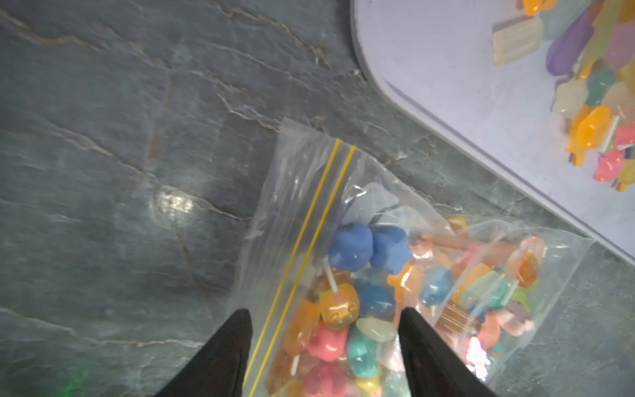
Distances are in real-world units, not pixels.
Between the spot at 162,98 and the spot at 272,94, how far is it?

3.9 centimeters

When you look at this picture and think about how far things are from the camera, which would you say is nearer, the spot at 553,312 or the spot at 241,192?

The spot at 241,192

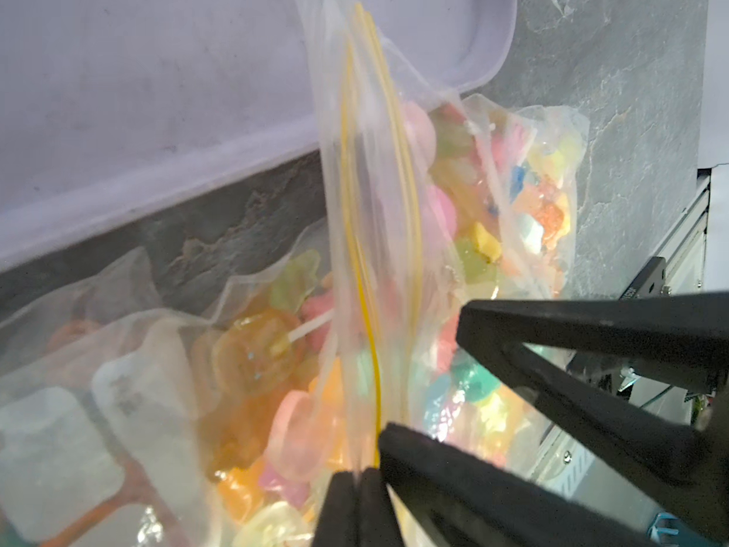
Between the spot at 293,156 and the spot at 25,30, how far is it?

6.3 centimeters

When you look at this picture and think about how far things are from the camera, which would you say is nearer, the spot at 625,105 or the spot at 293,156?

The spot at 293,156

